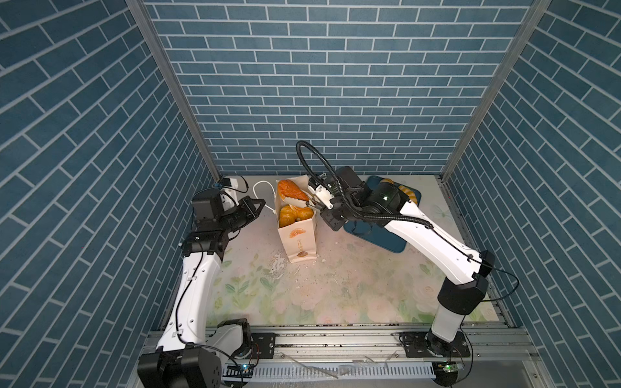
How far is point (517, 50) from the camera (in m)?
0.808
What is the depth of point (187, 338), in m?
0.393
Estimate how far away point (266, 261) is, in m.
0.942
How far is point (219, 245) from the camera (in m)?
0.536
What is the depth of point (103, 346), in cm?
61.4
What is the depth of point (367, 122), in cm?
104.8
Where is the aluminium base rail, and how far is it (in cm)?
(281, 357), 73.5 cm
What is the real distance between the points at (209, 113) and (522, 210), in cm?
123.5
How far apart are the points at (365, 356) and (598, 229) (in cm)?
69.5
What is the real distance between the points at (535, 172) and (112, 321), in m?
1.301
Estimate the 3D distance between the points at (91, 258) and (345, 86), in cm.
93.7
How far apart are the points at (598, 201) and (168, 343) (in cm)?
96.1
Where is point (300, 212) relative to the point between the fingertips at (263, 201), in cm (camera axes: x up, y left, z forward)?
-4.6, -10.7, 13.8
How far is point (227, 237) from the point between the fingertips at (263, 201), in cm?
20.2
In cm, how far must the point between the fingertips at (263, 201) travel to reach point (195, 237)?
26.0
